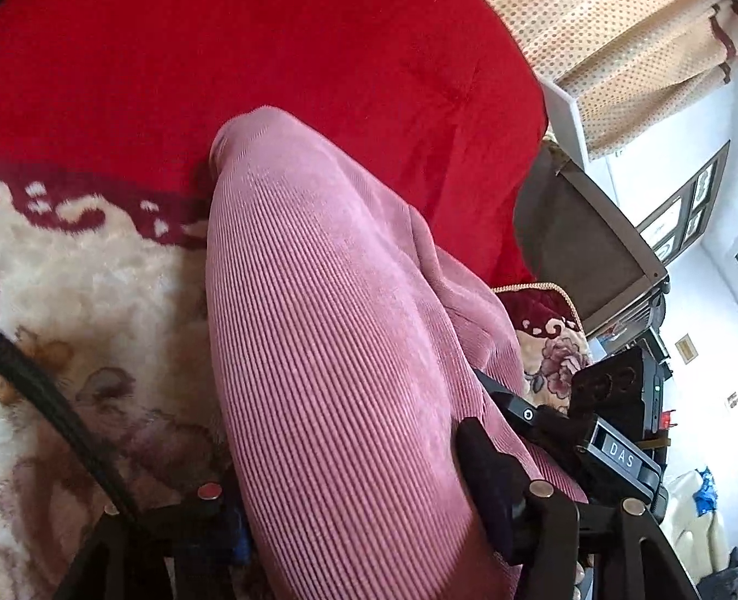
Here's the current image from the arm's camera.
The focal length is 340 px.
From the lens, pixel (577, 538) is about 5.1 cm away.
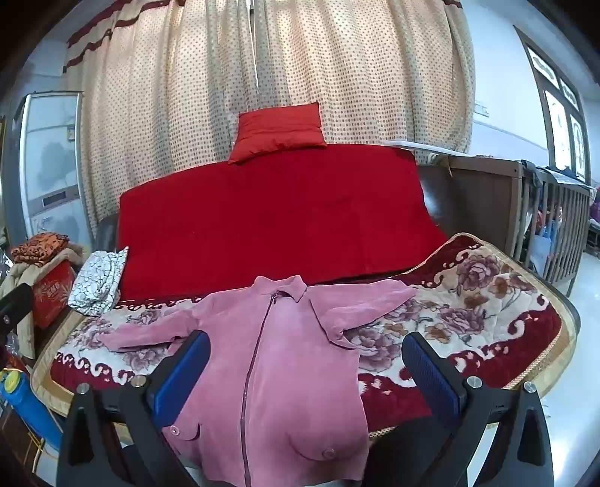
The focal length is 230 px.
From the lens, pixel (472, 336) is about 39.4 cm away.
